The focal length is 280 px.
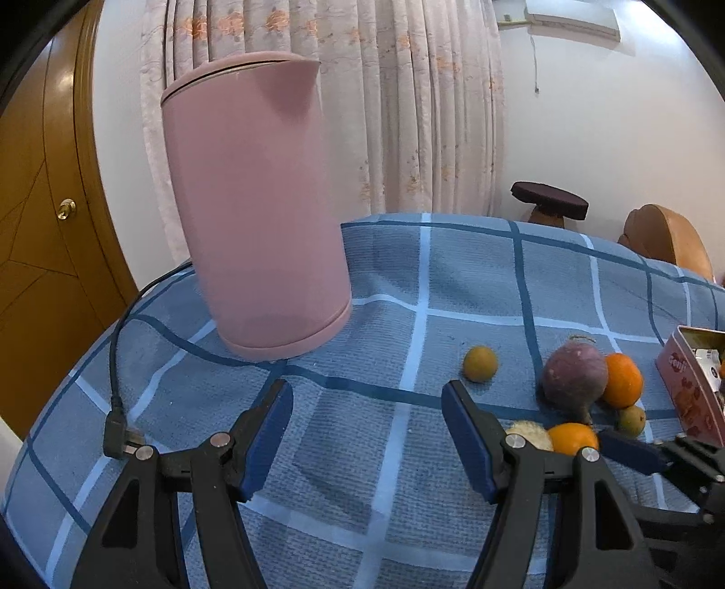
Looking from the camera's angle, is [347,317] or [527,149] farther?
[527,149]

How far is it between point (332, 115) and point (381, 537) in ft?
3.74

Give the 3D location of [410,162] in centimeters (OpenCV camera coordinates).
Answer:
(21.2, -69.0, 114.7)

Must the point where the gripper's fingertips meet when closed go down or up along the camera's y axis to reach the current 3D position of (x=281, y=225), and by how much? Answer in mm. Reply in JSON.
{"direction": "up", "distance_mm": 92}

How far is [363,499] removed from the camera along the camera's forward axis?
0.411 ft

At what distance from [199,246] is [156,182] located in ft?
2.31

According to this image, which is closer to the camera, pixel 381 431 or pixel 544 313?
pixel 381 431

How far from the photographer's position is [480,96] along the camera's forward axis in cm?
142.0

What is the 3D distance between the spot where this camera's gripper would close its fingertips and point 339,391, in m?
0.07

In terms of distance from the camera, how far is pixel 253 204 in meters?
0.15

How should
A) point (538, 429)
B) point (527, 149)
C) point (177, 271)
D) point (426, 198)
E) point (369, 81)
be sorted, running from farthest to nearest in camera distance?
point (527, 149), point (426, 198), point (369, 81), point (177, 271), point (538, 429)

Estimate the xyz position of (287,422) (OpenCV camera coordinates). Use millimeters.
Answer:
(-32, 46, 107)

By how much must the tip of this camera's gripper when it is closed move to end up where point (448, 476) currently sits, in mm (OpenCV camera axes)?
(48, 59, 3)

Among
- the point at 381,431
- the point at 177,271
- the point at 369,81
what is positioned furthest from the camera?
the point at 369,81

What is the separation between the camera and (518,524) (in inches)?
1.68

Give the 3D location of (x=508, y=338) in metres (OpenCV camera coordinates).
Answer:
(0.127, 0.023, 0.222)

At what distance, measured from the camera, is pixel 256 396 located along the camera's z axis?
0.617 ft

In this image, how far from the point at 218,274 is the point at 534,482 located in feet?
0.69

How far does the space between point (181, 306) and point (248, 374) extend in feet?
0.45

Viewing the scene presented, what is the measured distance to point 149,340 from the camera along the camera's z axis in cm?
21.4

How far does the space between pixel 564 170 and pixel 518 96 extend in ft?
2.47

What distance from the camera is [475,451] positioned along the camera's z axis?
7.6cm

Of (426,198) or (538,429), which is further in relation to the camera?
(426,198)

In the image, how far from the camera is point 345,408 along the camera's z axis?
7.02 inches

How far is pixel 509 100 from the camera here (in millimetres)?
1645

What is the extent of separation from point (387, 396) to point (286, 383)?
9.0 cm

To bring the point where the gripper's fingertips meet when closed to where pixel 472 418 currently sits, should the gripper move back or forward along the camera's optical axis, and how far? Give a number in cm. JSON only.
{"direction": "back", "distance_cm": 4.4}
